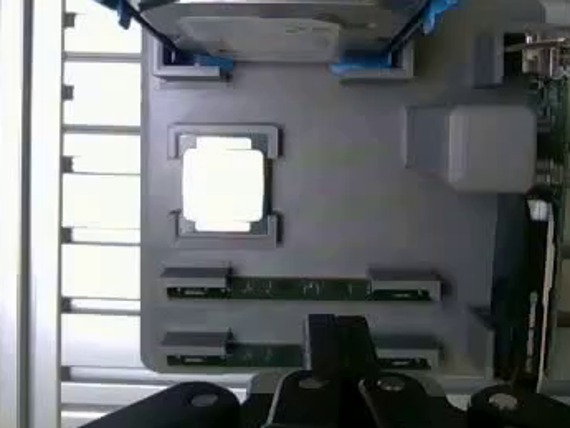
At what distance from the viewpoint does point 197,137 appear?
33.8 cm

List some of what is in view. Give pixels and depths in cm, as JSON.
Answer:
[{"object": "holder", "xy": [336, 215], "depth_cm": 35.3}, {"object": "CPU", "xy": [222, 187], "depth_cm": 33.9}, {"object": "card", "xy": [552, 159], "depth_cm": 27.8}, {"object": "drive", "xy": [280, 9], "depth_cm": 20.8}]

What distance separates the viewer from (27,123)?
0.36 metres

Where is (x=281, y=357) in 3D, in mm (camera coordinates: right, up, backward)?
(-2, -78, -365)

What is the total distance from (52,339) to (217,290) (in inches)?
4.15

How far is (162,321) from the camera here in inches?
14.36

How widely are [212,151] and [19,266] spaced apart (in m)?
0.13

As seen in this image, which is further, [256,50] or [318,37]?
[256,50]

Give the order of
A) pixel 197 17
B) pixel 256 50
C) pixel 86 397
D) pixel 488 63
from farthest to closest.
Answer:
1. pixel 86 397
2. pixel 488 63
3. pixel 256 50
4. pixel 197 17

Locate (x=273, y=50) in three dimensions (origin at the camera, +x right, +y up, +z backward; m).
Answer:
(-0.005, 0.076, -0.297)

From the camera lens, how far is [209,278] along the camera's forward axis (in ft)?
1.11

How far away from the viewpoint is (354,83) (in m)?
0.34

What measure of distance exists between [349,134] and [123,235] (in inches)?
5.45

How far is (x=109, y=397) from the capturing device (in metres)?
0.38

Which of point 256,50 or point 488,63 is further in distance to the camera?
point 488,63

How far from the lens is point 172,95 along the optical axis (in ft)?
1.14

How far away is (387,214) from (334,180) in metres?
0.03

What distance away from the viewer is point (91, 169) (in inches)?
14.34
